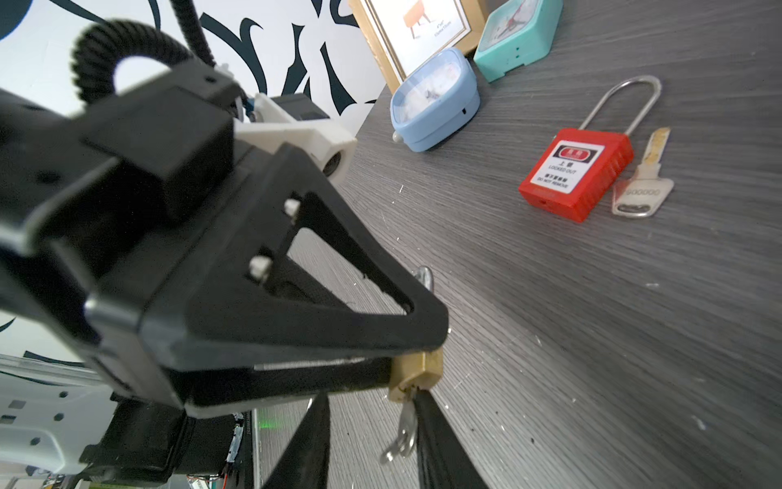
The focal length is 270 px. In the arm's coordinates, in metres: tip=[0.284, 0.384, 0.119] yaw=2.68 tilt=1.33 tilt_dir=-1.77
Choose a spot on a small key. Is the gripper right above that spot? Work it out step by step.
Small key: pixel (642, 192)
Where the gripper would land: (509, 442)
Gap right in the image ≈ 0.111 m
Gap up in the image ≈ 0.091 m
Image right, in the arm's axes = (cos(yaw), sin(yaw)) = (cos(2.68), sin(2.68)) = (-0.895, 0.445)
Image up, in the arm's axes = (-sin(yaw), cos(yaw)) = (-0.445, -0.895)
Move = gap right × image right + gap up × image up = 0.111 × (-0.895, 0.445) + 0.091 × (-0.445, -0.895) = (-0.140, -0.032) m
Target = tip + move = (0.284, 0.384) + (-0.140, -0.032) = (0.144, 0.352) m
Distance to move = √((-0.140)² + (-0.032)²) = 0.144 m
Lined up (within 0.02 m)? 0.144 ≥ 0.02, so no
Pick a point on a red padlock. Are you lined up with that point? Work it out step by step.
Red padlock: pixel (585, 160)
Where the gripper would land: (509, 442)
Gap right in the image ≈ 0.099 m
Gap up in the image ≈ 0.113 m
Image right, in the arm's axes = (cos(yaw), sin(yaw)) = (cos(2.68), sin(2.68)) = (-0.895, 0.445)
Image up, in the arm's axes = (-sin(yaw), cos(yaw)) = (-0.445, -0.895)
Move = gap right × image right + gap up × image up = 0.099 × (-0.895, 0.445) + 0.113 × (-0.445, -0.895) = (-0.139, -0.057) m
Target = tip + move = (0.284, 0.384) + (-0.139, -0.057) = (0.145, 0.327) m
Distance to move = √((-0.139)² + (-0.057)²) = 0.150 m
Lined up (within 0.02 m)? 0.150 ≥ 0.02, so no
